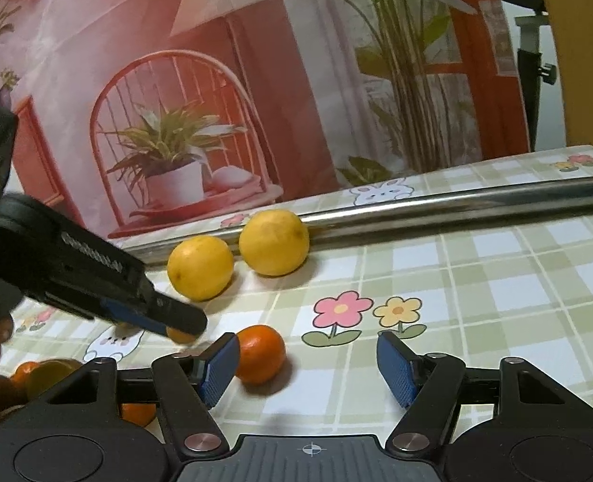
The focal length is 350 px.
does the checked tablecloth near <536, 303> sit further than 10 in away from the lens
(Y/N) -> N.
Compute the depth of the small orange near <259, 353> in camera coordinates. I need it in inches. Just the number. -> 7.5
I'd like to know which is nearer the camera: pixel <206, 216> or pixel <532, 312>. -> pixel <532, 312>
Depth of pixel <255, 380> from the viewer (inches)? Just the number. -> 7.5
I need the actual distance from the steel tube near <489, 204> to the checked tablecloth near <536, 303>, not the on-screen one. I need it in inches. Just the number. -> 4.4
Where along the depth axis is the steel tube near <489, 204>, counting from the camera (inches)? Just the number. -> 10.3
